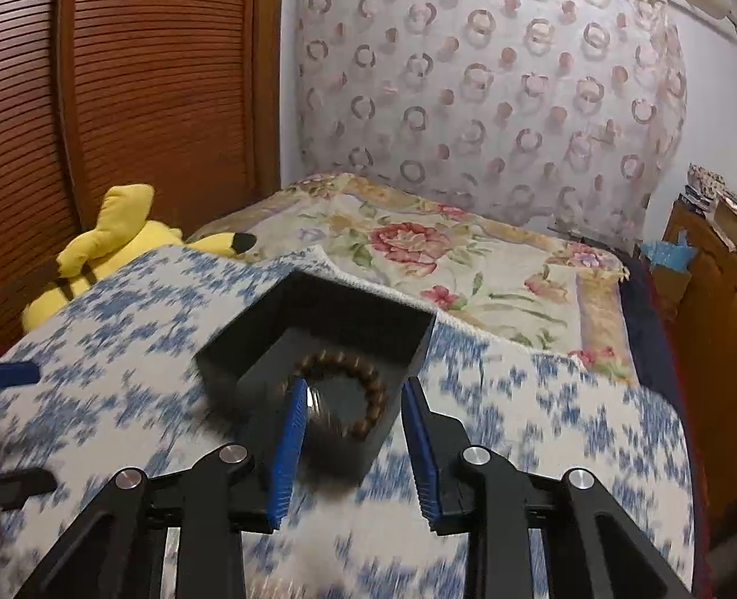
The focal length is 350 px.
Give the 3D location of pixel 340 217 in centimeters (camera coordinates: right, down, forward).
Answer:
(-9.5, -27.8, 118.1)

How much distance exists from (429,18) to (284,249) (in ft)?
5.18

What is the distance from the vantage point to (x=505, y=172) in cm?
178.8

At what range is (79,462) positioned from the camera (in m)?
0.18

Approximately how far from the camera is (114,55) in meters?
0.55

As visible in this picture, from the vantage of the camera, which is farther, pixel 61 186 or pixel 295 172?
pixel 295 172

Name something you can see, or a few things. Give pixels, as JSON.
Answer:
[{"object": "brown bead bracelet", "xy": [349, 393]}]

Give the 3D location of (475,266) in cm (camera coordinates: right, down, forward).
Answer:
(31.6, -9.7, 101.2)

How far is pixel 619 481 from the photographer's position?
198 millimetres

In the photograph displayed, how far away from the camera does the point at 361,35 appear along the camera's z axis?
63.75 inches

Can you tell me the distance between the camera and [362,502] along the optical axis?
0.20 metres

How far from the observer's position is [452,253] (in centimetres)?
105.9

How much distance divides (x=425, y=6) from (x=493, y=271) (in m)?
1.56

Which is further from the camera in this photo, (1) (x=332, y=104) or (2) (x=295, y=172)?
(2) (x=295, y=172)

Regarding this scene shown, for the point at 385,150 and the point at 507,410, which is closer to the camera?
the point at 507,410

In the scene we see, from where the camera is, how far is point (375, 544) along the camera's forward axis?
17.3cm

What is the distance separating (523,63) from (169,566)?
6.919ft

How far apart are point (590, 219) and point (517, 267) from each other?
110.7 centimetres
